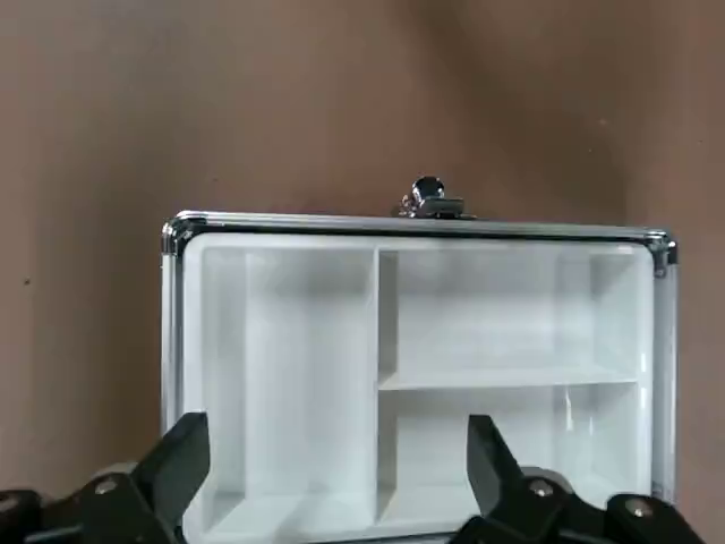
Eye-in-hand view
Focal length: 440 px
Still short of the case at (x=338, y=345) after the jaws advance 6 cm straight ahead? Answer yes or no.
Yes.

